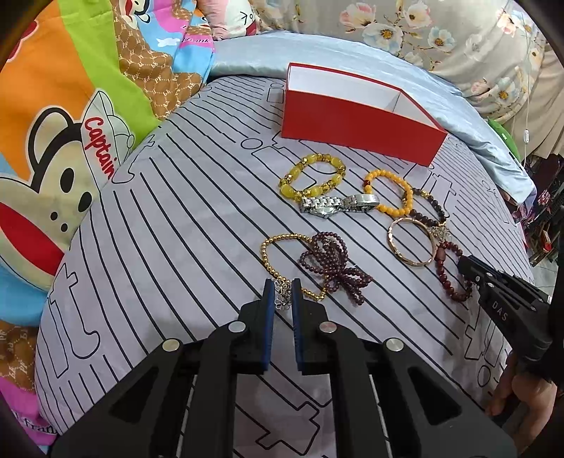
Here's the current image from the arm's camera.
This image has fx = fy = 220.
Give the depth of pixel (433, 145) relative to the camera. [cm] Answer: Depth: 23.4 cm.
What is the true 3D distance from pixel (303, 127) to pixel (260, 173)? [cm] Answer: 8.6 cm or so.
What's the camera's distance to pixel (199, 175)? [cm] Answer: Roughly 20.6 cm.
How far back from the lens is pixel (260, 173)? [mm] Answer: About 215 mm.
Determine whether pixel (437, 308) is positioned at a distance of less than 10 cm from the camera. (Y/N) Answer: N
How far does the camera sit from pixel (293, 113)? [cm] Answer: The depth is 22.7 cm.
